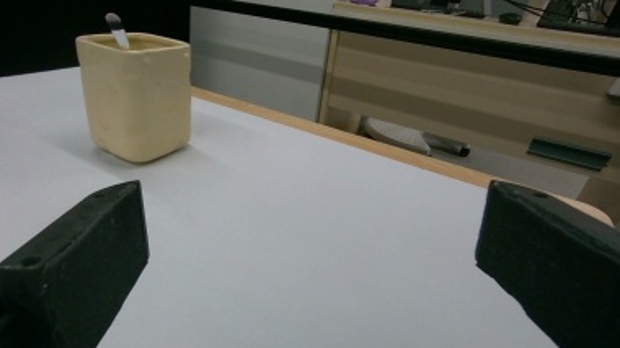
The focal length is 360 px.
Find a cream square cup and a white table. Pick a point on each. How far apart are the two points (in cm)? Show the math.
Cream square cup: at (136, 98), depth ≈ 30.7 cm
White table: at (286, 221), depth ≈ 28.9 cm
Difference across the image ≈ 16.6 cm
Depth difference = 30.7 − 28.9 = 1.8 cm
Distance = √(difference across the image² + depth difference²) = √(16.6² + 1.8²) = 16.7 cm
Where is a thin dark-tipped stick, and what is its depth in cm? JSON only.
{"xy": [115, 30], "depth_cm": 27.6}
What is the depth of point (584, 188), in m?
1.519
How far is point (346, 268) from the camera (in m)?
0.247
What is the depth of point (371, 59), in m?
1.402
